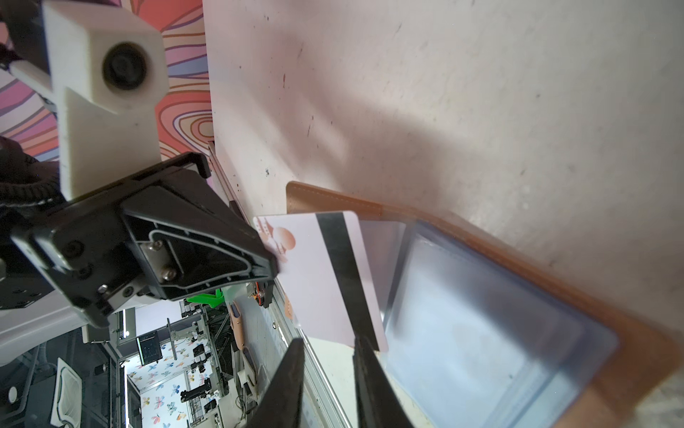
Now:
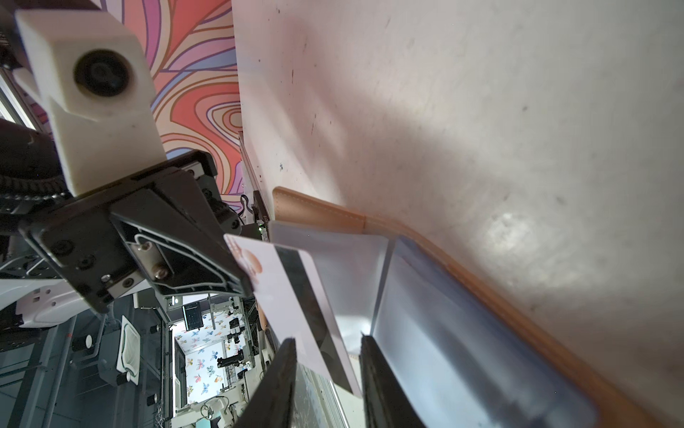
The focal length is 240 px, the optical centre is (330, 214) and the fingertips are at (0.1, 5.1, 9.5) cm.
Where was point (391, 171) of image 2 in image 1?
[403, 162]
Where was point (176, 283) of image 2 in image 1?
[187, 282]
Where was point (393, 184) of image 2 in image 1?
[405, 175]
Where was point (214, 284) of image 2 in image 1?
[234, 274]
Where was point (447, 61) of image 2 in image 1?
[461, 60]
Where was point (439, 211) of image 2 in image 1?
[457, 193]
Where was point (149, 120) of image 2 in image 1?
[151, 119]
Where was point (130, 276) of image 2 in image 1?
[129, 284]
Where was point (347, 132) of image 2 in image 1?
[352, 130]
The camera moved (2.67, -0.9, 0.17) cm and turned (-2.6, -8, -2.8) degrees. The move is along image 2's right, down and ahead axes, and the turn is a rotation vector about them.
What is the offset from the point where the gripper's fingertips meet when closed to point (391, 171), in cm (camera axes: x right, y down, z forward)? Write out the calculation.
Same point in image 1: (403, 162)
Lens distortion: small
With the camera's turn undone = (403, 162) rotated by (2.6, 8, 2.8) degrees = (446, 152)
Disparity in x = 446 - 391 = 55 px
Pixels from centre = 446 - 330 = 116 px
Depth = (focal length * move right - pixels from centre * move ahead) / disparity = (240 * 2.67 - 116 * 0.17) / 55 = (640.8 - 19.72) / 55 = 621.08 / 55 = 11.3 cm
Right of the camera = (x - centre x) * depth / focal length = (391 - 330) * 11.3 / 240 = 2.9 cm
Down from the camera = (y - centre y) * depth / focal length = (171 - 214) * 11.3 / 240 = -2.0 cm
From the fingertips = (right, down, depth) - fingertips = (2.9, -2.0, 11.3) - (0.1, 5.1, 9.5) = (2.8, -7.1, 1.8) cm
Would closing now pinch that exact spot? no
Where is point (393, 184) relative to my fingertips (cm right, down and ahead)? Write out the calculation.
Same point in image 1: (405, 175)
Lens distortion: small
With the camera's turn undone = (405, 175) rotated by (2.6, 8, 2.8) degrees = (447, 166)
Disparity in x = 447 - 393 = 54 px
Pixels from centre = 447 - 330 = 117 px
Depth = (focal length * move right - pixels from centre * move ahead) / disparity = (240 * 2.67 - 117 * 0.17) / 54 = (640.8 - 19.89) / 54 = 620.91 / 54 = 11.5 cm
Right of the camera = (x - centre x) * depth / focal length = (393 - 330) * 11.5 / 240 = 3.0 cm
Down from the camera = (y - centre y) * depth / focal length = (184 - 214) * 11.5 / 240 = -1.4 cm
From the fingertips = (right, down, depth) - fingertips = (3.0, -1.4, 11.5) - (0.1, 5.1, 9.5) = (2.9, -6.5, 2.0) cm
Would closing now pinch that exact spot? no
